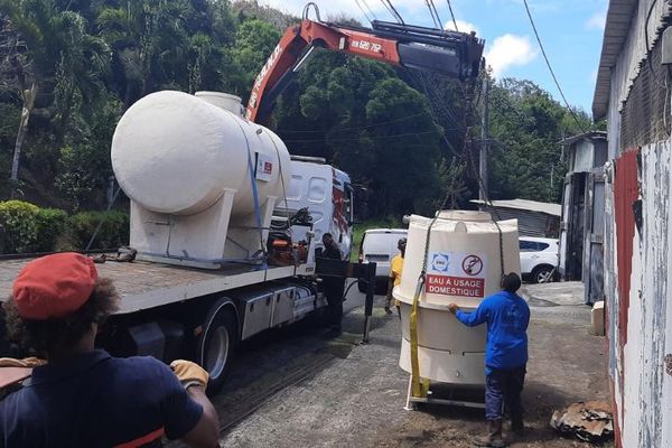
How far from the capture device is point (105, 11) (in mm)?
24000

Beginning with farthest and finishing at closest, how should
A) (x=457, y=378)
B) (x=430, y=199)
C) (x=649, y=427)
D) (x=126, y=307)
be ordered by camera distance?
(x=430, y=199), (x=457, y=378), (x=126, y=307), (x=649, y=427)

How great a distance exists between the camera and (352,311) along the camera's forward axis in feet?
44.8

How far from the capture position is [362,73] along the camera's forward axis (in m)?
33.5

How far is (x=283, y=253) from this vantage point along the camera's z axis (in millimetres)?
10023

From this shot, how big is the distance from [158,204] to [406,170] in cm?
2740

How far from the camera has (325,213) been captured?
13.0 metres

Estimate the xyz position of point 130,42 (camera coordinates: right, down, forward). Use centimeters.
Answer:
(-783, -694, 2638)

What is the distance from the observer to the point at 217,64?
90.9ft

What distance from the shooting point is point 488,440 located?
6195mm

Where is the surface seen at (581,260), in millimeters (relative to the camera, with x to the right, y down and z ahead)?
(6362, 942, 17906)

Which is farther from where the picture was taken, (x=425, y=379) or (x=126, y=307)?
(x=425, y=379)

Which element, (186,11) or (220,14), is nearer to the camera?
(186,11)

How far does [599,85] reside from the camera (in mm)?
13820

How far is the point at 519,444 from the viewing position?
627 centimetres

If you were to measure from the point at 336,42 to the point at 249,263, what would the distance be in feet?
18.8

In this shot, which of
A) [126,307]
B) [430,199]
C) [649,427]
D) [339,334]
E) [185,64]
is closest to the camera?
[649,427]

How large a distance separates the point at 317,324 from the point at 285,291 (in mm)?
2411

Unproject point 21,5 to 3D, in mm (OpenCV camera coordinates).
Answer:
(-7988, -5567, 17594)

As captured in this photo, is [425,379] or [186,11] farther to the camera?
[186,11]

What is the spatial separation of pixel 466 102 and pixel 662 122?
4.42 metres

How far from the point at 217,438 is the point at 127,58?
85.6 feet

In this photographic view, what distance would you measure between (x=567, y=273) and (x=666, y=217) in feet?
53.4
